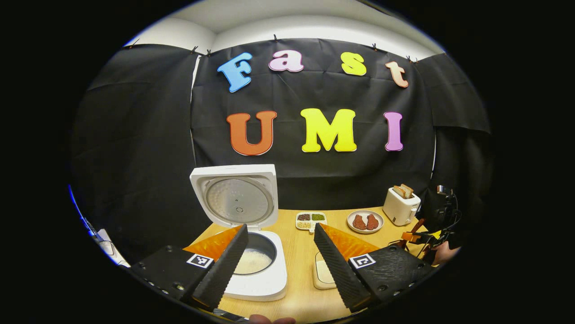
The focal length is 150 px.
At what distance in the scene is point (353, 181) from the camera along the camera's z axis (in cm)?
80.4

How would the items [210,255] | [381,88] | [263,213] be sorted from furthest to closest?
[381,88]
[263,213]
[210,255]

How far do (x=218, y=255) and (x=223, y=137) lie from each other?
0.881m

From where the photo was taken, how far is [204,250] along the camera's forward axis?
0.255 ft

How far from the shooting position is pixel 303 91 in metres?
0.754

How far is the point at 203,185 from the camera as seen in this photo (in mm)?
325

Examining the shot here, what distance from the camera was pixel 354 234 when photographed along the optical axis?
1.632 feet

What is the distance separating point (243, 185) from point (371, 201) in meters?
0.827

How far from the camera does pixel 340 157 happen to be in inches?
31.78

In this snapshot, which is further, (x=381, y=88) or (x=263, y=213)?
(x=381, y=88)

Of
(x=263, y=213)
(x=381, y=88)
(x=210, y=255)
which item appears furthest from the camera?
(x=381, y=88)

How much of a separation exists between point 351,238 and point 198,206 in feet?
3.390

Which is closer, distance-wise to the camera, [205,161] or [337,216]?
[337,216]

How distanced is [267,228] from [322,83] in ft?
3.099

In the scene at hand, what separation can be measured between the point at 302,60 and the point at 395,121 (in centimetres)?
73.3

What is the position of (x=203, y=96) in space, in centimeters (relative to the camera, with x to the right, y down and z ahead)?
(-57.5, -52.4, 76.6)

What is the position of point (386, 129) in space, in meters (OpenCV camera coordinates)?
(0.620, -0.240, 0.710)

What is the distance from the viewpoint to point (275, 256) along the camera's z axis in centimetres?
28.3

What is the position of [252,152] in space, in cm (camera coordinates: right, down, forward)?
(-20.6, -7.3, 85.0)

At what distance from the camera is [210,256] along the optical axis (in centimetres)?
7.1

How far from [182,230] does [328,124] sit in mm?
1211

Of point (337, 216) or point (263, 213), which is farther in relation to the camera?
point (337, 216)

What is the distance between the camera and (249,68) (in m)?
0.725
